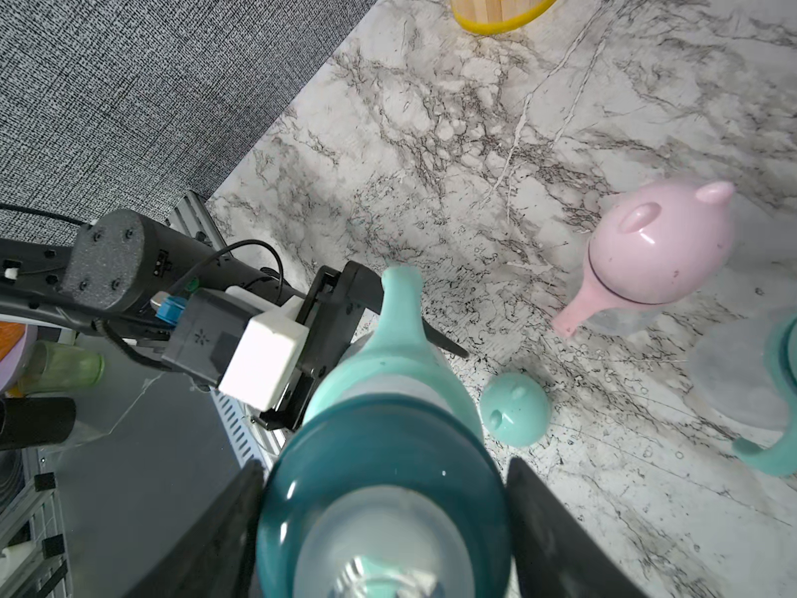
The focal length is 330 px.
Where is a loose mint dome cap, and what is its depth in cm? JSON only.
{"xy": [516, 409], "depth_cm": 31.2}
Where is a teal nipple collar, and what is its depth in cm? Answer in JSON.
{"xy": [381, 497], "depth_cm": 7.5}
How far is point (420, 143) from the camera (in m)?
0.480
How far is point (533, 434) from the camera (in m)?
0.314
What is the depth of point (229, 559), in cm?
7.5
